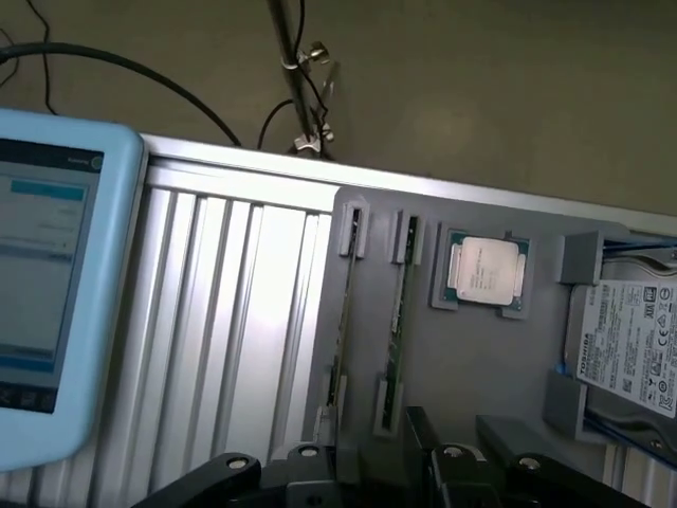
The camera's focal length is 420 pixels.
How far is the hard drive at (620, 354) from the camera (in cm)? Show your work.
Physical span: about 10.0 cm
Endpoints: (620, 256), (620, 438)
Apparent span = 438 - 256 = 182 px
Depth = focal length * physical span / apparent span = 420 * 10.0 / 182 = 23.1 cm
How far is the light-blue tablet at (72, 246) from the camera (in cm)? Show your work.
Physical span: about 20.6 cm
Endpoints: (72, 119), (72, 453)
Apparent span = 453 - 119 = 334 px
Depth = focal length * physical span / apparent span = 420 * 20.6 / 334 = 25.9 cm
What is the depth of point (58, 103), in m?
1.147
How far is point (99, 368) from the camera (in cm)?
25.4
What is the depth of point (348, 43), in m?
1.162
